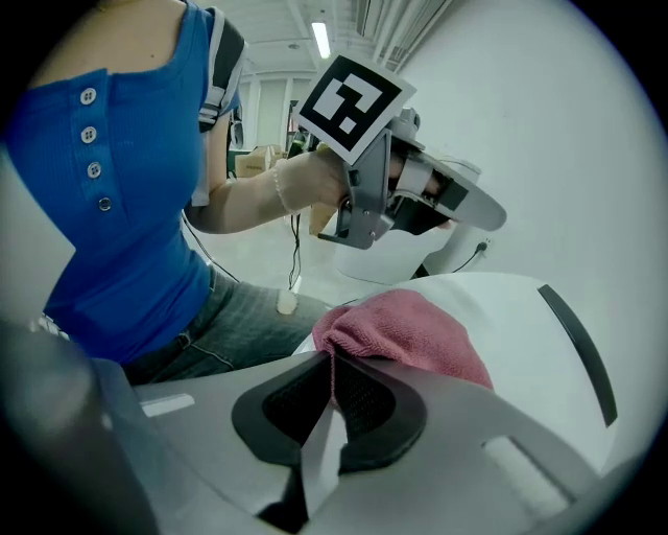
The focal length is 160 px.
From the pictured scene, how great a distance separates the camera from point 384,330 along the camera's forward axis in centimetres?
9.6

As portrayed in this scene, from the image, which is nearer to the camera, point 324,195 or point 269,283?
point 324,195

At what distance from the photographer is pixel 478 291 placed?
18.4cm

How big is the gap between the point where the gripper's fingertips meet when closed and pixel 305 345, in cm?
3.4

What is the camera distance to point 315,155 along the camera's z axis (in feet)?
0.403

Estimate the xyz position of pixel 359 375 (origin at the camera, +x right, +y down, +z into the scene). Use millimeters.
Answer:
(13, 55, 73)

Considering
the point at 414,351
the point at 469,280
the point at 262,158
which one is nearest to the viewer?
the point at 414,351

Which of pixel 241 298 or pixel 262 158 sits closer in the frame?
pixel 241 298

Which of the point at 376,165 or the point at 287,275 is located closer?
the point at 376,165

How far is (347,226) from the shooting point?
0.518ft

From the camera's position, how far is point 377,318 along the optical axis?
10.0cm

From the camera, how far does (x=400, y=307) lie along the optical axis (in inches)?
4.06

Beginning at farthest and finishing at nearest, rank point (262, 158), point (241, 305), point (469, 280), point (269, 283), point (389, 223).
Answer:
point (262, 158)
point (269, 283)
point (241, 305)
point (469, 280)
point (389, 223)

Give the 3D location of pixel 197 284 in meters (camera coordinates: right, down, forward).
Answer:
(-0.219, 0.024, 0.207)

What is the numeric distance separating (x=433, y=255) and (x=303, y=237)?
91.4 cm

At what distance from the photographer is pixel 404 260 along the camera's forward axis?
778 mm

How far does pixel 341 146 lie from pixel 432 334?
138 millimetres

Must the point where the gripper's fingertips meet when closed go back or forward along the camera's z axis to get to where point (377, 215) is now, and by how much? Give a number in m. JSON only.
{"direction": "forward", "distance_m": 0.021}

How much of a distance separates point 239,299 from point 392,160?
0.318 meters

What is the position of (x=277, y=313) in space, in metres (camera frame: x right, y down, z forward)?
(-0.107, 0.083, 0.281)

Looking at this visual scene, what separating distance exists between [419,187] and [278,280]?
843 millimetres

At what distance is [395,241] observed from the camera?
27.68 inches

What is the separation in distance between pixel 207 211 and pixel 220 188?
0.133 feet

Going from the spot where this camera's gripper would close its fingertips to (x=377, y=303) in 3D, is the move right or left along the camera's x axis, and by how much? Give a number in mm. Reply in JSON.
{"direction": "right", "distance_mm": 37}

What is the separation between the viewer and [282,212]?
0.560ft

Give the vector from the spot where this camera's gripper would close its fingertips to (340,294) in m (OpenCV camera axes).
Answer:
(0.043, 0.075, 0.712)

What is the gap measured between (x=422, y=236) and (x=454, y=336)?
0.689 meters
